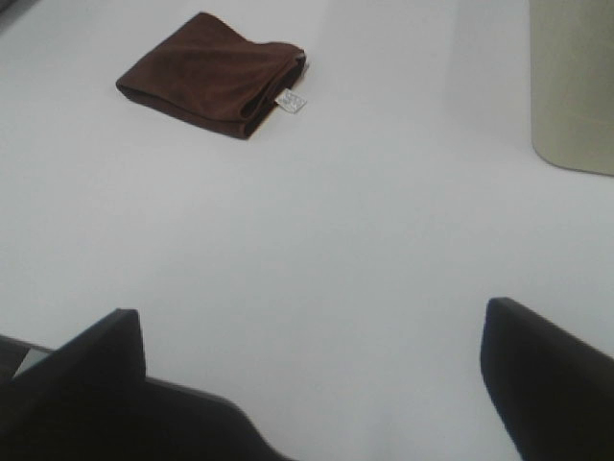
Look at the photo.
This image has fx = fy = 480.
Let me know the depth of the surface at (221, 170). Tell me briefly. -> That's 0.458 metres.
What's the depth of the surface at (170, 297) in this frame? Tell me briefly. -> Roughly 0.380 metres from the viewpoint.
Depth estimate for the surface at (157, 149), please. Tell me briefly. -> Close to 0.476 metres.
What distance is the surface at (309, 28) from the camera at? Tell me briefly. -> Its depth is about 0.585 metres.
